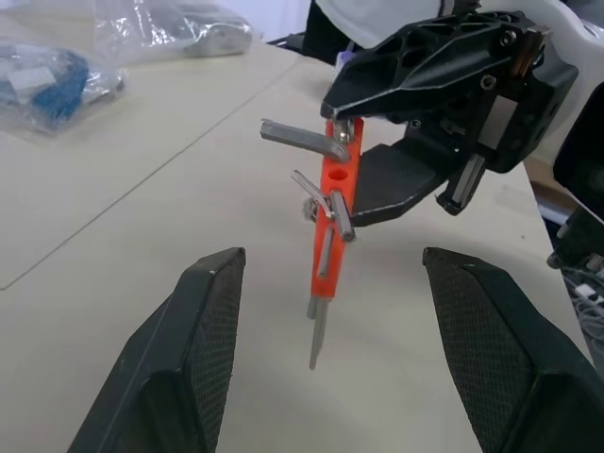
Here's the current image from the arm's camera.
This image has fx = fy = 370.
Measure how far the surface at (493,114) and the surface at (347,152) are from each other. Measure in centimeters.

About 7.0 cm.

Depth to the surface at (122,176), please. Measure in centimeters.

About 31.8 cm.

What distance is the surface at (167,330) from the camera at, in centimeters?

About 6.4 cm.

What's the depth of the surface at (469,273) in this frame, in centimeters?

About 8.0 cm.

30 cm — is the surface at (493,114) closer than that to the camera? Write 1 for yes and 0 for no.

1

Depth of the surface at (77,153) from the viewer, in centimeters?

About 32.8 cm.

